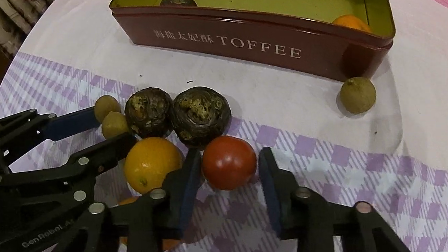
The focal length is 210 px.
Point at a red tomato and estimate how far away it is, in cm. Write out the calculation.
Pixel: (229, 162)
Edges: (202, 162), (256, 164)
Span in pixels = sqrt((256 - 202)^2 + (164 - 162)^2) = 54 px
True span ≈ 3.0 cm
Depth = focal length * true span / span in pixels = 210 * 3.0 / 54 = 11.7 cm
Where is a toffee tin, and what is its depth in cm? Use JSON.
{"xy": [230, 47], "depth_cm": 15.4}
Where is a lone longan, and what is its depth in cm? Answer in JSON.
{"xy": [358, 95], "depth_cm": 11.3}
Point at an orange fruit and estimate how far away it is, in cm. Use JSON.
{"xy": [352, 22], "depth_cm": 11.9}
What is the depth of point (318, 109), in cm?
13.6
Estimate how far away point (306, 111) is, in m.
0.136
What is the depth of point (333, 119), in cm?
13.0
